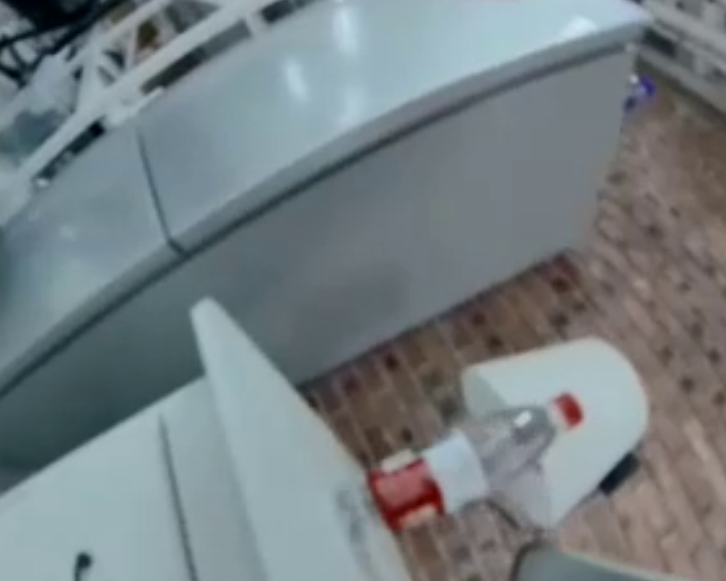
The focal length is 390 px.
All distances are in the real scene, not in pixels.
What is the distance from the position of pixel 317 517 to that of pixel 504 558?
2.080 ft

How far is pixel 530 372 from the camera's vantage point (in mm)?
435

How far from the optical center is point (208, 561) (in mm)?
199

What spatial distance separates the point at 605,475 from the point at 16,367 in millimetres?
839

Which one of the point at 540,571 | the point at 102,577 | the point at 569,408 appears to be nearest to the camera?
the point at 540,571

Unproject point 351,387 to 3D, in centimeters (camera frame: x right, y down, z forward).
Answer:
(-2.3, 23.0, 93.1)

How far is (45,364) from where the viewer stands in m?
0.480

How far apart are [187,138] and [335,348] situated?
1.660 ft

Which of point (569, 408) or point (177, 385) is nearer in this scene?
point (569, 408)

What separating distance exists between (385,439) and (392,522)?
586 mm

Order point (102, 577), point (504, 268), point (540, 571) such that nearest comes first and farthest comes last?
point (540, 571), point (102, 577), point (504, 268)

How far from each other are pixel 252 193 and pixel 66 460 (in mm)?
383

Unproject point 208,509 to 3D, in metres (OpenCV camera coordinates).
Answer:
(-0.101, 0.148, 0.223)

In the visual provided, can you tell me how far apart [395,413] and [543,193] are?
543 mm

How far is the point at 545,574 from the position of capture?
0.119 m

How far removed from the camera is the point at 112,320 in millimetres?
506

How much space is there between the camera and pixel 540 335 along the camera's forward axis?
931 millimetres

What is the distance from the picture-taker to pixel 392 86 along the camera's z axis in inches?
21.09

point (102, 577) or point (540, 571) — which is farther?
point (102, 577)

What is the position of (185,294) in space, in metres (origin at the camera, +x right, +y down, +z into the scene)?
(-0.260, -0.003, 0.550)

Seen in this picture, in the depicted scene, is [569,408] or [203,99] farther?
[203,99]

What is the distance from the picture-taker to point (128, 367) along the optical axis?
1.919 feet

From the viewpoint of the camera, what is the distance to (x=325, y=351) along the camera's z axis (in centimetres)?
84.3
